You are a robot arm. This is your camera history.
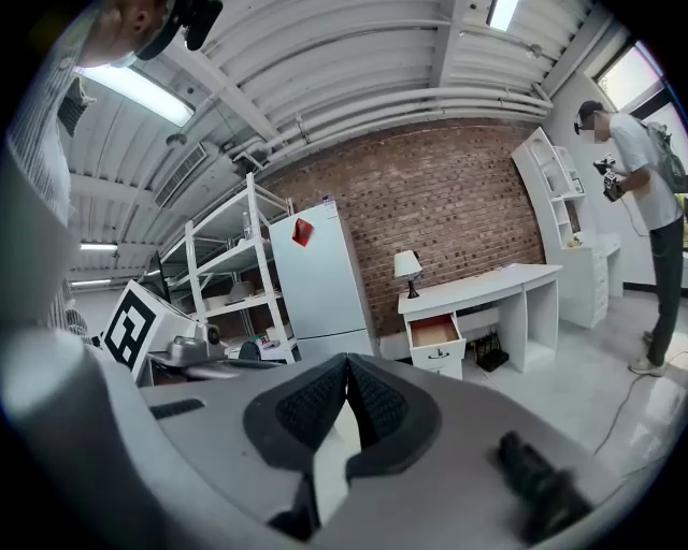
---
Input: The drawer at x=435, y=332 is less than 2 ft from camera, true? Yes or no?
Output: no
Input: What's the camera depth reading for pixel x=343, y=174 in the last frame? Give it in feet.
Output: The depth is 5.4 ft.
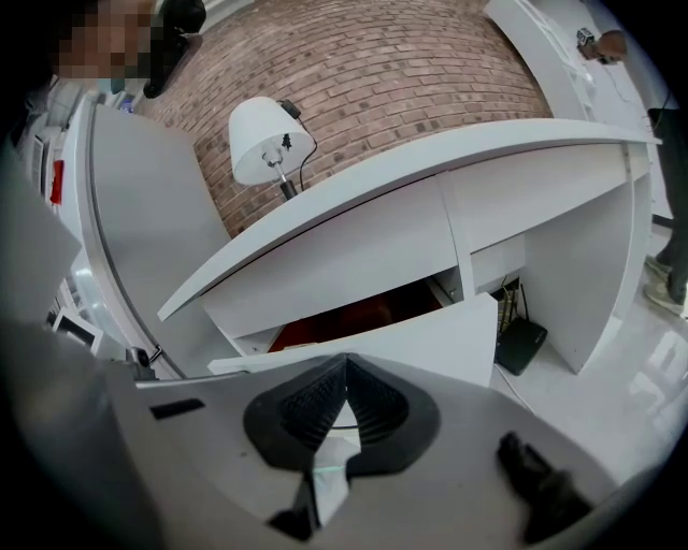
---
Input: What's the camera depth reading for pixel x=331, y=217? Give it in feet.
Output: The depth is 0.4 ft.
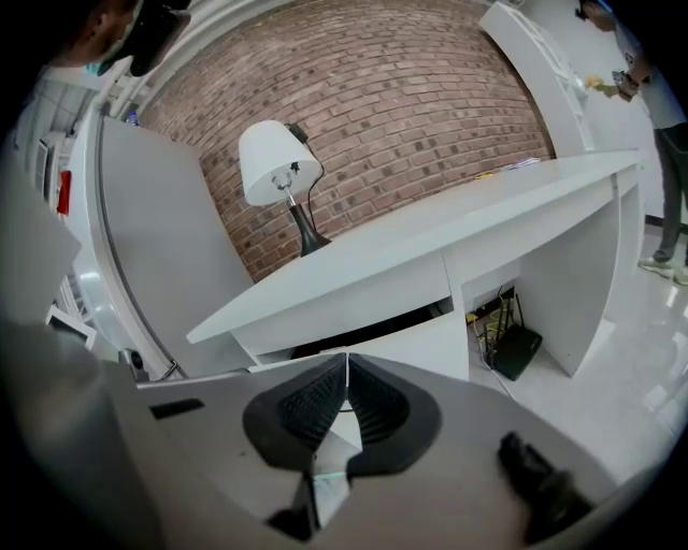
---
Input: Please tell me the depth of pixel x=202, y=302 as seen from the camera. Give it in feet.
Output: Close to 1.3 ft.
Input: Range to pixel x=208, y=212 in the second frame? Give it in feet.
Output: About 1.8 ft.
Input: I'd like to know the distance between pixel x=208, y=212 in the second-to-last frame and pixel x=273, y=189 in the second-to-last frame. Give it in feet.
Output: I get 1.0 ft.
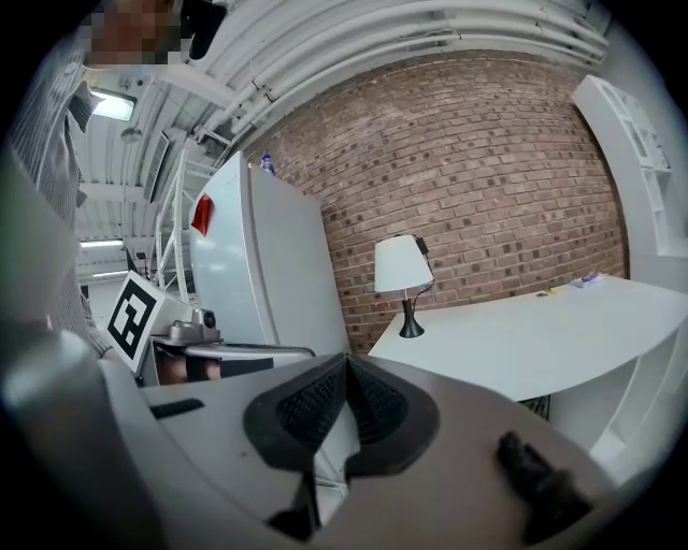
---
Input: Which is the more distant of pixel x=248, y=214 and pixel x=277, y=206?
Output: Pixel x=277, y=206.
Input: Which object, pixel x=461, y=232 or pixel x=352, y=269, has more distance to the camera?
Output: Pixel x=352, y=269 is farther.
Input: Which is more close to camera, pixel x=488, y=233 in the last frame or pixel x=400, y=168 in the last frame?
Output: The closer one is pixel x=488, y=233 in the last frame.
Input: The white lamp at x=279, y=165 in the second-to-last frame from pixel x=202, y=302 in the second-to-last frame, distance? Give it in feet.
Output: Estimated: 1.5 ft.
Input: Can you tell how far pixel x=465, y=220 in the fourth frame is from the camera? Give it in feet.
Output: 2.3 ft from the camera.
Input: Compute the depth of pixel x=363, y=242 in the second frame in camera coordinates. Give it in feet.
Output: Roughly 0.4 ft.
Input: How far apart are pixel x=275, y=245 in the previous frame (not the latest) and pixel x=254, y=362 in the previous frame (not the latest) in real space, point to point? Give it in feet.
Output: That's roughly 1.7 ft.
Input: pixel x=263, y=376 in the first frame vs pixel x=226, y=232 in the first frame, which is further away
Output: It's pixel x=226, y=232 in the first frame.
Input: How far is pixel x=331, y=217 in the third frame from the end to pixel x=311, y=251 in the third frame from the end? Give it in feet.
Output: 0.1 ft or so.
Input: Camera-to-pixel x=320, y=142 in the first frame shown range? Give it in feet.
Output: It's roughly 4.9 ft from the lens.
